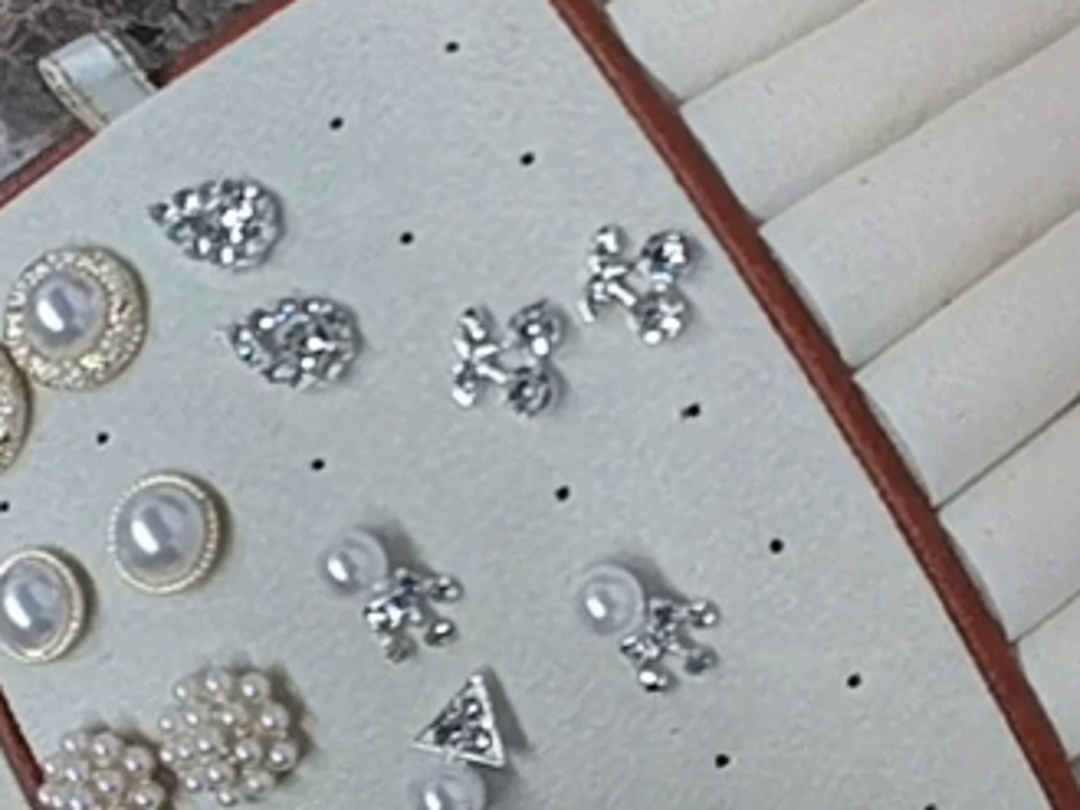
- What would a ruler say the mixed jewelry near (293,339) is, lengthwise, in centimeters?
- 1.3 centimeters.
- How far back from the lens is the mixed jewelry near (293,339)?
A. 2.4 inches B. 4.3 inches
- B
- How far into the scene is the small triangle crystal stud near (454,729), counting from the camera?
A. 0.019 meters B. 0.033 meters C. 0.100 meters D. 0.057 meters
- C
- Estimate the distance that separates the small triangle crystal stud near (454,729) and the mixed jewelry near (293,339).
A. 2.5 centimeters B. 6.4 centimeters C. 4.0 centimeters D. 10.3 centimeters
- C
